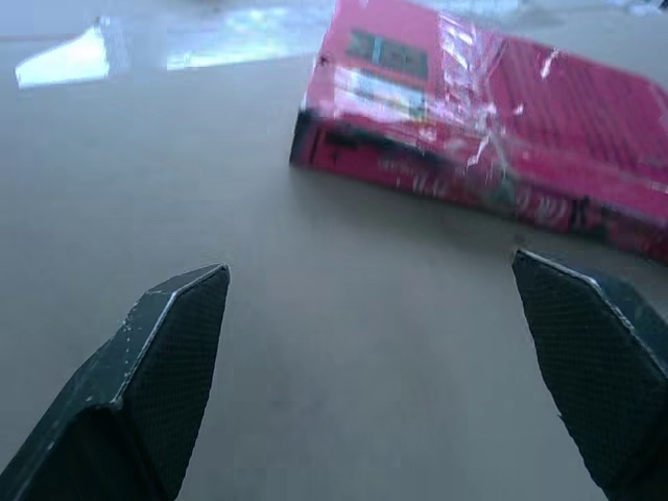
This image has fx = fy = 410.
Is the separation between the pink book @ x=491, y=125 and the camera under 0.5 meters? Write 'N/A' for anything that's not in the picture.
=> yep
